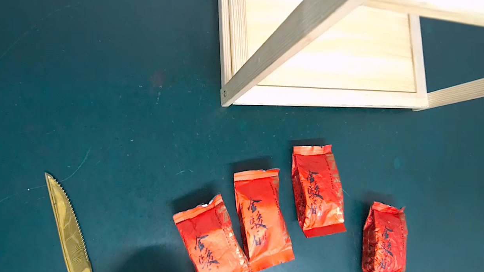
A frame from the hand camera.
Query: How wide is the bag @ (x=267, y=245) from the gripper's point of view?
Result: 4.8 centimeters
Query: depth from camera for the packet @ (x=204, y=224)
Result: 27.2 centimeters
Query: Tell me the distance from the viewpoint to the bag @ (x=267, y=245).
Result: 29.0 centimeters
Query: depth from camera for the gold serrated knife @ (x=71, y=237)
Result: 25.2 centimeters
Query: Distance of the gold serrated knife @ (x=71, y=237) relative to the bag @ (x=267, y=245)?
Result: 19.7 centimeters
